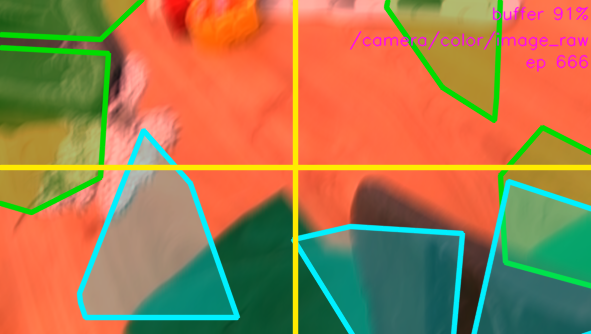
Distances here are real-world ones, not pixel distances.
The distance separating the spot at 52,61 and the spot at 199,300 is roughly 21.6 cm.
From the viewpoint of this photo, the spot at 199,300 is 34.4 cm away.
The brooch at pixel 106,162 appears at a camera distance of 14.0 cm.
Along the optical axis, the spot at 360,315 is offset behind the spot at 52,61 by 8.8 cm.
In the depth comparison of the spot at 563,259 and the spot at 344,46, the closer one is the spot at 563,259.
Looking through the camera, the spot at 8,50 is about 16.2 cm away.
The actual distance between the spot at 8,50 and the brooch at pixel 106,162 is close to 5.2 cm.
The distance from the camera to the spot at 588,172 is 41.3 cm.
